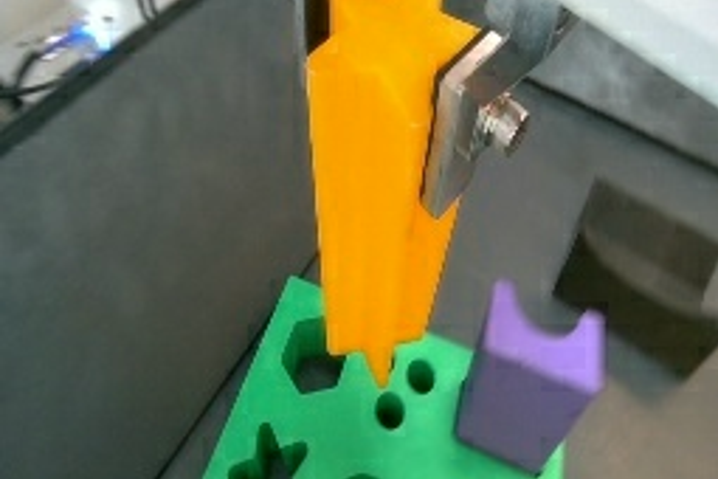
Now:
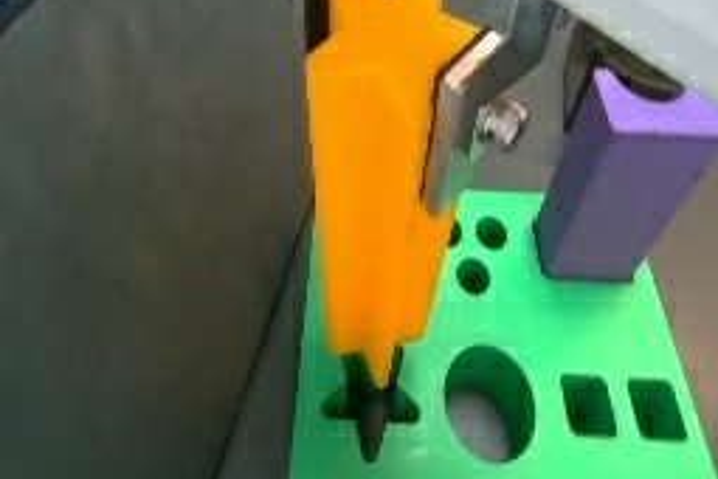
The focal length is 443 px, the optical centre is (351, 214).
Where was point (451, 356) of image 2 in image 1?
[343, 476]
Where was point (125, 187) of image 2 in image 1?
[130, 237]
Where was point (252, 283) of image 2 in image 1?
[222, 338]
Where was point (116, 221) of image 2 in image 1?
[118, 262]
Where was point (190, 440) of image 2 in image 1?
[138, 449]
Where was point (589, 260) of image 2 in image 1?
[493, 441]
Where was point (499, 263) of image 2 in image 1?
[418, 408]
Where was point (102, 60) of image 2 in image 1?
[134, 136]
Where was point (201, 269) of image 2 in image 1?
[179, 315]
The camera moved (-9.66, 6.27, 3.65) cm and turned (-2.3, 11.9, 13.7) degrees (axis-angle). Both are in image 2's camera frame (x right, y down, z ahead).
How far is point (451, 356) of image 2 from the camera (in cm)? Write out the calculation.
Match in image 1: (343, 476)
Lens distortion: small, but non-square pixels can throw off triangulation
Depth ≈ 26.8 cm
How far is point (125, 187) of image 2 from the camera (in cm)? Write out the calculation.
Match in image 1: (130, 237)
Lens distortion: small
Corrected for the turn = (130, 237) rotated by (2.3, -11.9, -13.7) degrees = (14, 292)
Shift in x = 14 - 125 = -111 px
Pixels from centre = 14 - 351 = -337 px
Depth = (focal length · move right - pixels from centre · move ahead) / shift = (443 · (-9.66) - (-337) · 3.65) / (-111) = (-4279.38 - (-1230.05)) / (-111) = -3049.33 / (-111) = 27.5 cm
